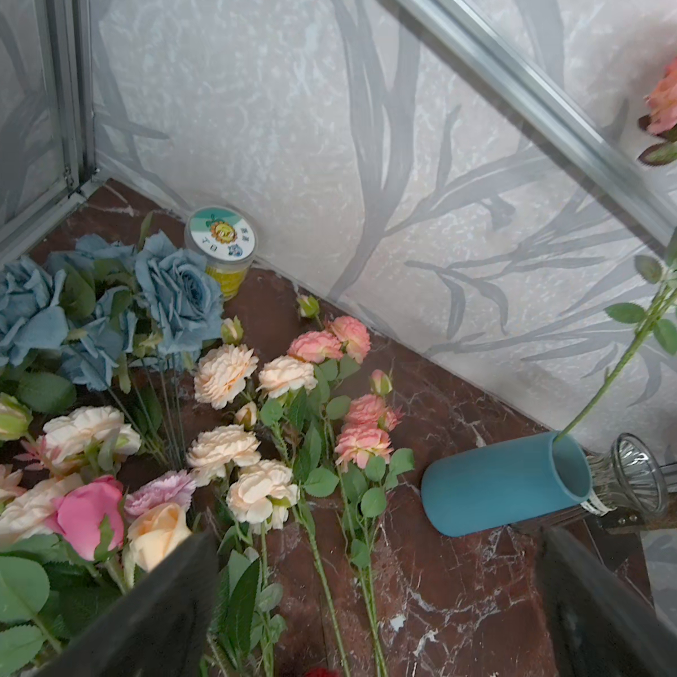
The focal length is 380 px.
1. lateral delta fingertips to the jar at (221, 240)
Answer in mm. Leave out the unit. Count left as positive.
188
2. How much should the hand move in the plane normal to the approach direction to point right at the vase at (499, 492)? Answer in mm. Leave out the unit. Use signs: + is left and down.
-143, 263
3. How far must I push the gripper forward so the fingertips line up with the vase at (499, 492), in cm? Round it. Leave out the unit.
25
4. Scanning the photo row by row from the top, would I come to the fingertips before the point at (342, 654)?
yes
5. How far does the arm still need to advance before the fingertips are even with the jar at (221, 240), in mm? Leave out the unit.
398
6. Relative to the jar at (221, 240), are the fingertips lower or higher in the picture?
lower
